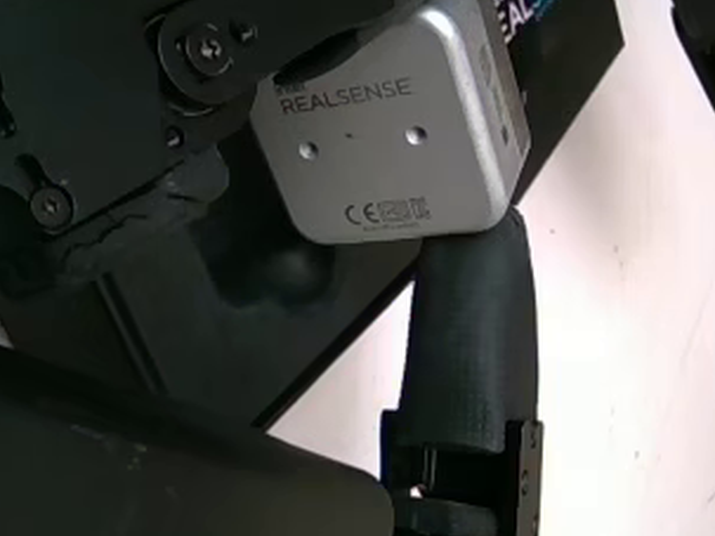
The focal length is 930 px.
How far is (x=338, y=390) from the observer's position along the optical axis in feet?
0.84

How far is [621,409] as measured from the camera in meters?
0.41

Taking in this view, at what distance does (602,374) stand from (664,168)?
10.8 centimetres

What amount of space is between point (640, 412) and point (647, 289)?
56mm

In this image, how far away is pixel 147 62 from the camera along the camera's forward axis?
0.286ft

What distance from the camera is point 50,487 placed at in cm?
6.4

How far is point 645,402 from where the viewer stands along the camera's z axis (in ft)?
1.42

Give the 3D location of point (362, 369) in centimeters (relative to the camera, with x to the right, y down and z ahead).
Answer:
(0.1, 2.9, 26.4)

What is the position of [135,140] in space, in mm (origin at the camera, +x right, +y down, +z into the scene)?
(-21, -12, 86)

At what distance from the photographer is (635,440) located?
1.404 ft

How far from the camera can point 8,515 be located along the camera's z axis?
6.2 centimetres

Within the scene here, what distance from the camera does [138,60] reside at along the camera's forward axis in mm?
86

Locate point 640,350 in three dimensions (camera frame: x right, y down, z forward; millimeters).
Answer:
(128, 37, 426)

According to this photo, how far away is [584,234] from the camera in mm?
376
